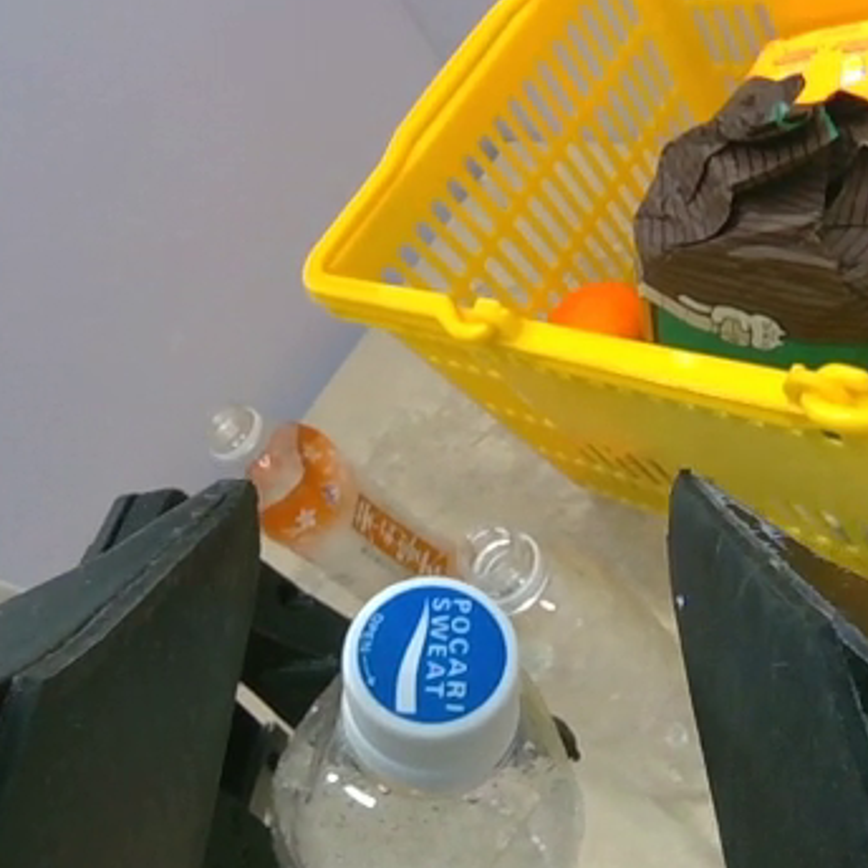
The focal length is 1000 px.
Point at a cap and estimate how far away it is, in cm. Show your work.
Position in the image: (432, 652)
Endpoints: (344, 683), (518, 683)
Size in the image = 518 - 344 = 174 px
Physical size ≈ 2.9 cm
Distance = focal length × physical size / size in the image = 1000 × 2.9 / 174 = 16.7 cm
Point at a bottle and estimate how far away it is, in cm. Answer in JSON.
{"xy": [427, 793], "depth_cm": 18.1}
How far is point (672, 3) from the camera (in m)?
0.612
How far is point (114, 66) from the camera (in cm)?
72.9
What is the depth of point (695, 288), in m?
0.369
